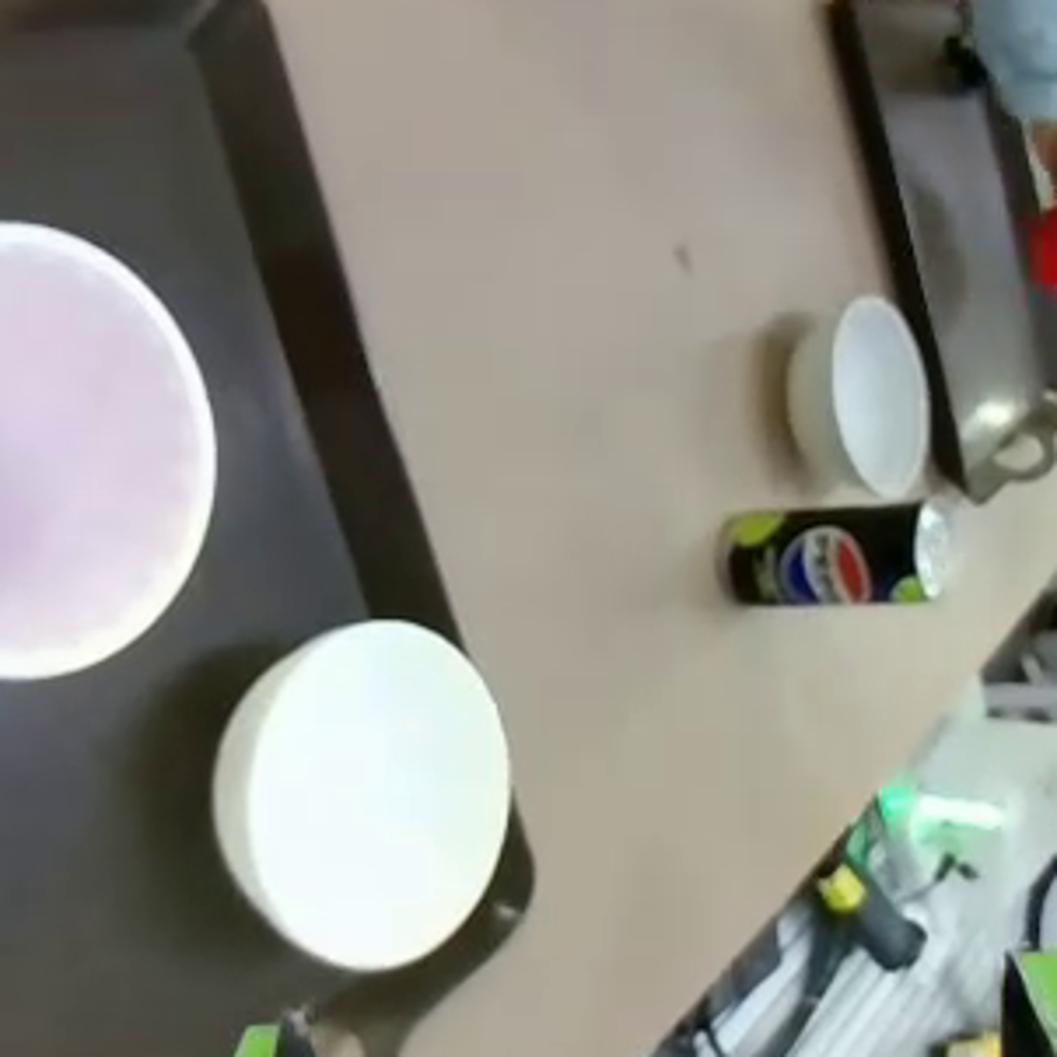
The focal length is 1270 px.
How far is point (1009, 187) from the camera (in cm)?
102.1
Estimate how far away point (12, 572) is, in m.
0.30
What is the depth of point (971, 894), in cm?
112.3
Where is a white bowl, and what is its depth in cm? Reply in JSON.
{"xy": [365, 754], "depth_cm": 39.5}
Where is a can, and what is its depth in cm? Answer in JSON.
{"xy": [813, 558], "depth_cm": 61.4}
